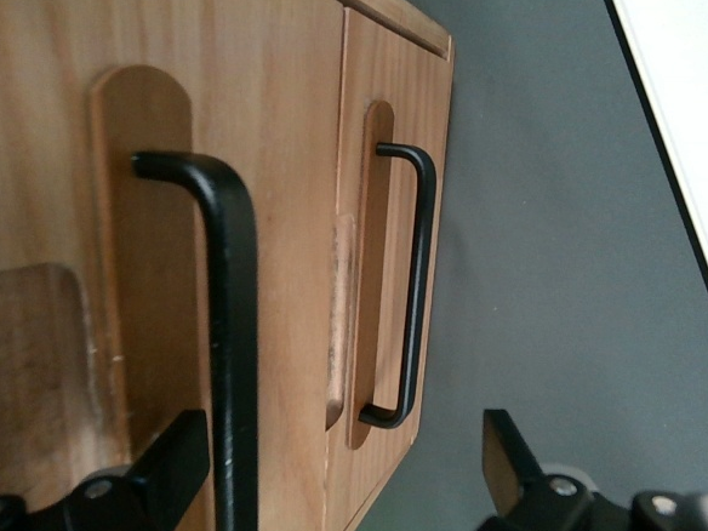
- Estimate depth: point (656, 370).
Options: 32.9 centimeters | 7.3 centimeters | 15.5 centimeters | 69.8 centimeters
- 32.9 centimeters
- is point (444, 90) behind point (274, 349) depth-wise
Options: No | Yes
- Yes
- Distance from point (440, 143) to point (447, 335)?
Options: 16.4 centimeters | 8.3 centimeters | 63.5 centimeters | 32.2 centimeters
- 16.4 centimeters
- Say whether point (447, 335) is located less than 90 centimeters from the camera that shot this.
Options: No | Yes
- Yes
